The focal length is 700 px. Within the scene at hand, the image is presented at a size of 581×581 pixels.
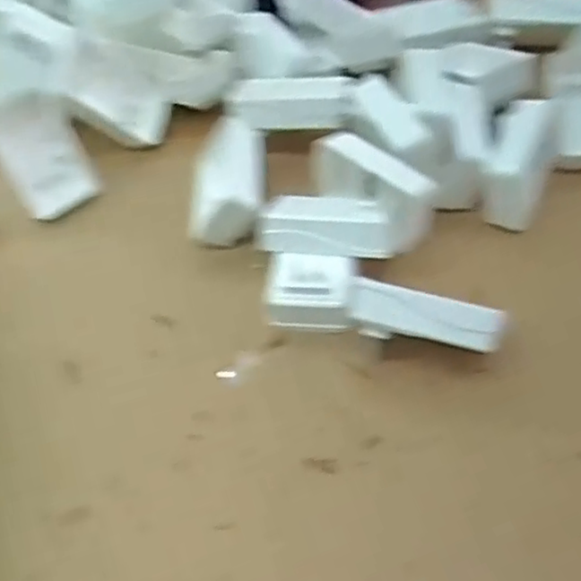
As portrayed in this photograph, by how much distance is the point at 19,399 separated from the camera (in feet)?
1.43

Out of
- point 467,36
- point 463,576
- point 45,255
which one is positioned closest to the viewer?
point 463,576

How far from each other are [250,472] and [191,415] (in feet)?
0.17

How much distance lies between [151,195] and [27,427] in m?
0.21

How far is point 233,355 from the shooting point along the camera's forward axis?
0.45m

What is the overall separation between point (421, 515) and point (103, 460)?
0.19m

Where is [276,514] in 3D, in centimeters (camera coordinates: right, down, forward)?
(-0.8, 12.4, 38.1)

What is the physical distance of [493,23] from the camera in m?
0.63

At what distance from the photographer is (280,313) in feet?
1.48

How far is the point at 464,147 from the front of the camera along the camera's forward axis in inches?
19.78

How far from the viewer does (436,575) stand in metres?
0.35

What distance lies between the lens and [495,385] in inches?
15.80

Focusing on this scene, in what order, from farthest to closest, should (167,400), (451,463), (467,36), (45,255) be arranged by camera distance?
(467,36) > (45,255) > (167,400) > (451,463)

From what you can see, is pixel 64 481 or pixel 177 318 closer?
pixel 64 481

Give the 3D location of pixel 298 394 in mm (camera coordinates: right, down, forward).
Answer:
(5, 64, 430)

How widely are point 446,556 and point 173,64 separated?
1.492 feet

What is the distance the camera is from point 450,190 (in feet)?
1.68

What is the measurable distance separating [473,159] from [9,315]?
1.136ft

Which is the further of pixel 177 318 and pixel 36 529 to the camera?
pixel 177 318

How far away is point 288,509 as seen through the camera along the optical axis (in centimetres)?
38.2

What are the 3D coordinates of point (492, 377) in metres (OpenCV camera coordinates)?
(0.118, 0.051, 0.404)

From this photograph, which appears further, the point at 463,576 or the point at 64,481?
the point at 64,481

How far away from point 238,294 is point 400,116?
0.18m
